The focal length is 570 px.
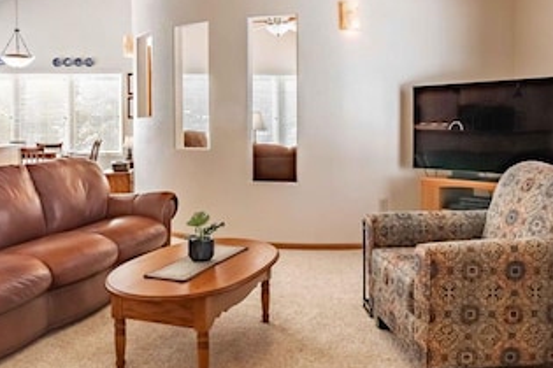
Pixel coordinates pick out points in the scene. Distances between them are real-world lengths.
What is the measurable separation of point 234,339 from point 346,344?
1.98ft

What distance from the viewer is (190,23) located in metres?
5.58

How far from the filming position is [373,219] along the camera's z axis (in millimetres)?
3285

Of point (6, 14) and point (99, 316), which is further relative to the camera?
point (6, 14)

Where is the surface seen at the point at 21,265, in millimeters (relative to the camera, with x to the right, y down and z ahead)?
(-1332, 425, 2911)

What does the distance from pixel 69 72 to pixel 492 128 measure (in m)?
7.21

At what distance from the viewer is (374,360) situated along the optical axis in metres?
2.87

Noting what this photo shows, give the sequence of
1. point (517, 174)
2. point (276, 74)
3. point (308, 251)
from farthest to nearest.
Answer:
1. point (276, 74)
2. point (308, 251)
3. point (517, 174)

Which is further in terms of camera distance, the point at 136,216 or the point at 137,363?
the point at 136,216

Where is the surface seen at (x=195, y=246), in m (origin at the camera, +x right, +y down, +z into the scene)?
(-0.43, 0.33, 3.01)

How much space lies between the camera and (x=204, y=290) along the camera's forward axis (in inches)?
100

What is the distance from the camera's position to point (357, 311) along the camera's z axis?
360 cm

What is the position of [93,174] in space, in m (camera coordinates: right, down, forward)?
(-1.43, -0.08, 4.37)

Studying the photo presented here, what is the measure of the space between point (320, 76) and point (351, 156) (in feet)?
2.67

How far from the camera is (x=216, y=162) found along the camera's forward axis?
5616 mm

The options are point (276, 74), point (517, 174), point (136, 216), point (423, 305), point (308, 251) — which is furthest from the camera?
point (276, 74)

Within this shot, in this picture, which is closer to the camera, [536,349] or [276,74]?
[536,349]

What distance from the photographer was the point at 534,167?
304 cm

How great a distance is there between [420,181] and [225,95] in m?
2.00

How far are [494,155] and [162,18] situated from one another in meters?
3.43

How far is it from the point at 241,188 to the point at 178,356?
9.22 ft

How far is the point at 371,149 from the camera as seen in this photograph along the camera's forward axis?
5.39 meters

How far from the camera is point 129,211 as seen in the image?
14.2 ft
